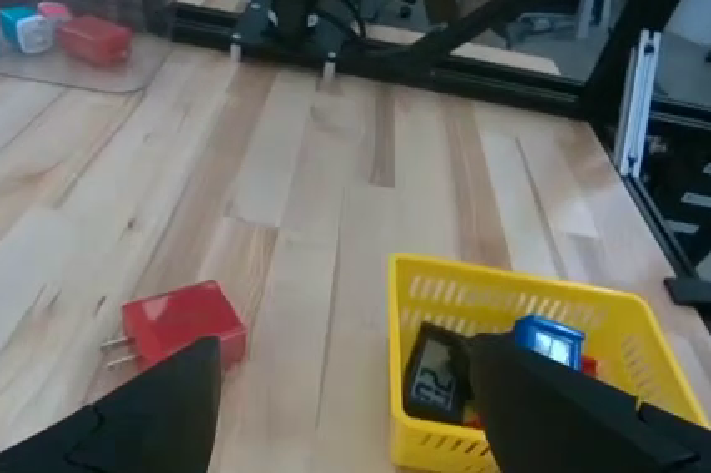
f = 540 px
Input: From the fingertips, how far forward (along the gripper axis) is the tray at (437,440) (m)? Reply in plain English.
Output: 0.104 meters from the fingertips.
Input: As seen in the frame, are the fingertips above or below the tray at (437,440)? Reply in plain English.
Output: The fingertips appear above the tray at (437,440) in the frame.
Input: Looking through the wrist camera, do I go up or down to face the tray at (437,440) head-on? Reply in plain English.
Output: Go down.
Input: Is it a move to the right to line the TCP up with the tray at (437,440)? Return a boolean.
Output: true
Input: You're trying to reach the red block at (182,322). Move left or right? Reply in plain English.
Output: Left, that's it.
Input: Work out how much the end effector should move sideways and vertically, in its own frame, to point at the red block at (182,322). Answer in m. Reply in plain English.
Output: It's 0.077 meters to the left and 0.073 meters down.
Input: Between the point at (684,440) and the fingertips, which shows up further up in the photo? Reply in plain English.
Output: In the photo, the fingertips appear further up.
